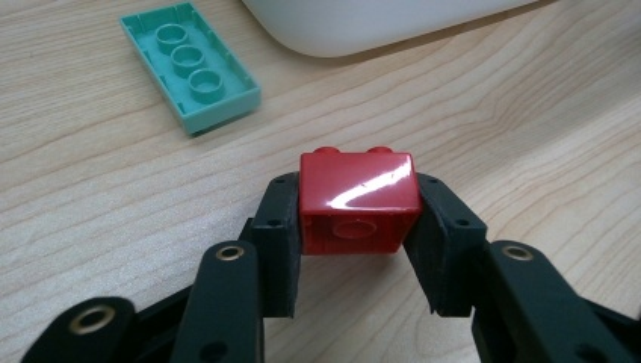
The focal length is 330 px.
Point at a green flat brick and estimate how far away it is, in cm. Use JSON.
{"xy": [189, 67], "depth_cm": 12.9}
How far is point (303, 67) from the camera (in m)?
0.156
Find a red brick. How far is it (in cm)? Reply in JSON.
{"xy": [359, 203], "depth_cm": 7.9}
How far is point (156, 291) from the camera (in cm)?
9.8
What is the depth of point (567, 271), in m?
0.120
